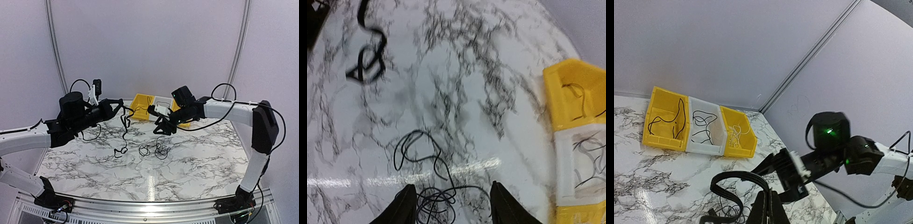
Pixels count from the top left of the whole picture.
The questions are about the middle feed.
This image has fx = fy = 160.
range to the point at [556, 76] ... 243 mm
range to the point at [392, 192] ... 199 mm
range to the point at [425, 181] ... 210 mm
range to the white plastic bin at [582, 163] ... 230 mm
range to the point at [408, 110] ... 245 mm
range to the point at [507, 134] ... 244 mm
